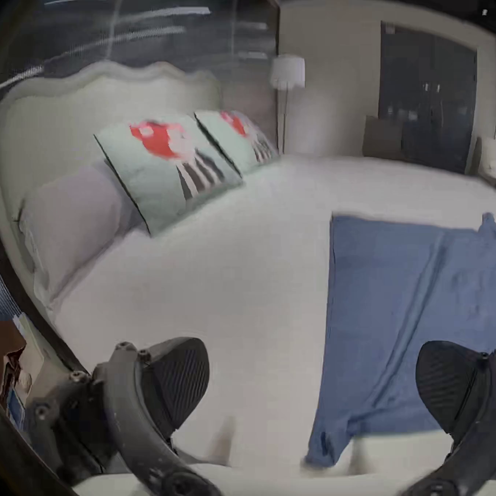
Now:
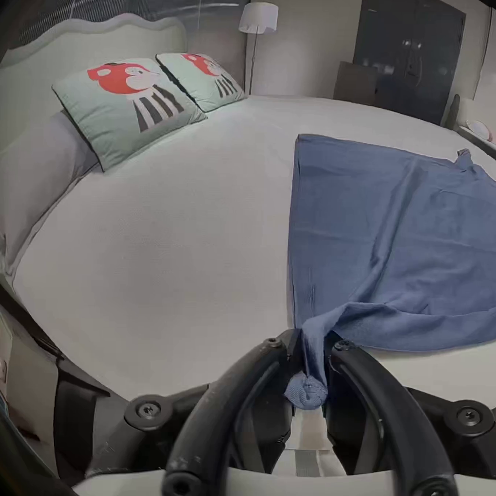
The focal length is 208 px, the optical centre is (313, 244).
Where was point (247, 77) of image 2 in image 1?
[280, 134]
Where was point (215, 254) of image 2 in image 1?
[264, 344]
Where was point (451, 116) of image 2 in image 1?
[475, 161]
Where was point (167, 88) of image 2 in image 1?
[207, 153]
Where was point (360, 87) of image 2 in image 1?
[386, 142]
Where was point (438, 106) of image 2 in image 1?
[462, 151]
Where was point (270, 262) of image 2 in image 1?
[310, 354]
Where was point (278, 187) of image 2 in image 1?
[316, 278]
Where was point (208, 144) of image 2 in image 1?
[249, 219]
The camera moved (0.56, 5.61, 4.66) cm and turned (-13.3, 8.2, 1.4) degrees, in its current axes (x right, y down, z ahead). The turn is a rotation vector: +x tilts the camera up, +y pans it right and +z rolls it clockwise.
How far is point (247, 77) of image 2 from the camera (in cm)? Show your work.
Same point in image 1: (280, 134)
Lens distortion: too large to triangulate
Estimated depth ~ 199.7 cm
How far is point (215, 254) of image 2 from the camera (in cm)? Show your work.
Same point in image 1: (264, 344)
Lens distortion: too large to triangulate
Estimated depth ~ 18.4 cm
